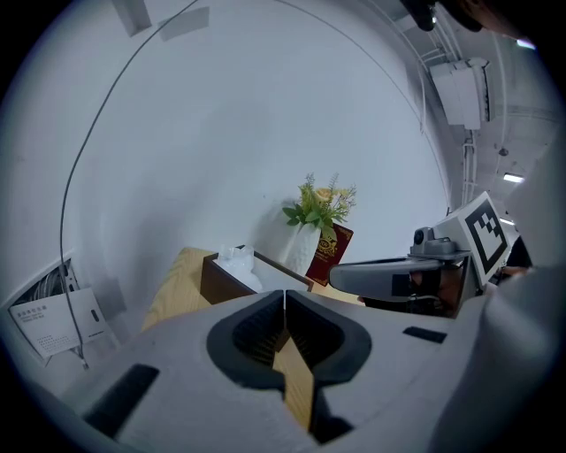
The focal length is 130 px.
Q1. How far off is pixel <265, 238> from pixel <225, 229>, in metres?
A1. approximately 0.143 m

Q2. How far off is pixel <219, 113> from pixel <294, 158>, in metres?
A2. approximately 0.283 m

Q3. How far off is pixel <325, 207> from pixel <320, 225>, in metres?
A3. approximately 0.051 m

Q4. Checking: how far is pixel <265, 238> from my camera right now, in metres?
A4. approximately 0.471 m

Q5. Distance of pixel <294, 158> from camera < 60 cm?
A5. yes

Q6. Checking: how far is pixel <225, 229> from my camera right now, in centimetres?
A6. approximately 41.3 cm

